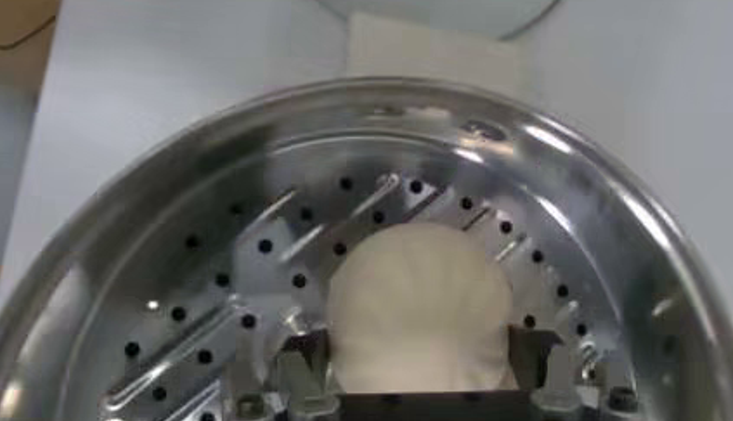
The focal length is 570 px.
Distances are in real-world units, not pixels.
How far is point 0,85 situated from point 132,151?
0.663 m

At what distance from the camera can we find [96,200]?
207 millimetres

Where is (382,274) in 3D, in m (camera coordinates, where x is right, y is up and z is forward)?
(0.007, -0.026, 0.227)

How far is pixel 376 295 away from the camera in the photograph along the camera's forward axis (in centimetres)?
22.5

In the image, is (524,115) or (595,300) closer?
(524,115)

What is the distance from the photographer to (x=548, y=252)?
281 mm

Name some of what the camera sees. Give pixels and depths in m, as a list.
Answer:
- steamer (158, 290): 0.267 m
- baozi (420, 298): 0.224 m
- counter (179, 11): 0.431 m

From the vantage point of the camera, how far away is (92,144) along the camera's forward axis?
41.5cm

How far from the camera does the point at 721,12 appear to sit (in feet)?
1.638

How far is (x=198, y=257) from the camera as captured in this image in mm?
271

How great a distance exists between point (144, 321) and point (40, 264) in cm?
8.1

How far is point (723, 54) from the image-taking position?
1.628 ft

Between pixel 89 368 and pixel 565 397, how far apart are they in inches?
8.05

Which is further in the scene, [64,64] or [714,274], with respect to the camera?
[714,274]

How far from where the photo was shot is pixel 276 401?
0.528 ft

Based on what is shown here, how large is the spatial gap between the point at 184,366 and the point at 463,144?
0.536ft

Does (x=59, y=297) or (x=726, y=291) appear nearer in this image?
(x=59, y=297)

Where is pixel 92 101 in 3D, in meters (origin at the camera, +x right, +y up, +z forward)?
(-0.193, 0.077, 0.418)
